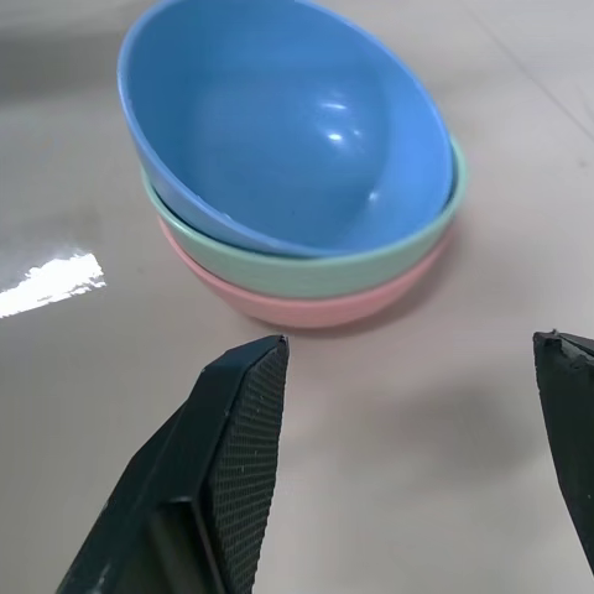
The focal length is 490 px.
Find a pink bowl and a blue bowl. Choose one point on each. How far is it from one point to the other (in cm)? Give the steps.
Pink bowl: at (350, 308), depth: about 18.9 cm
Blue bowl: at (284, 133), depth: about 24.7 cm
Difference across the image: about 9.5 cm
Depth difference = 24.7 - 18.9 = 5.8 cm
Straight-line distance = sqrt(difference across the image^2 + depth difference^2) = sqrt(9.5^2 + 5.8^2) = 11.1 cm
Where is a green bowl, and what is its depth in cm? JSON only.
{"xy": [262, 272], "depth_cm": 16.9}
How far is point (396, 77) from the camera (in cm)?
23.4
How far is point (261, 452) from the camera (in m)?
0.08
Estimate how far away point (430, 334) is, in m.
0.24
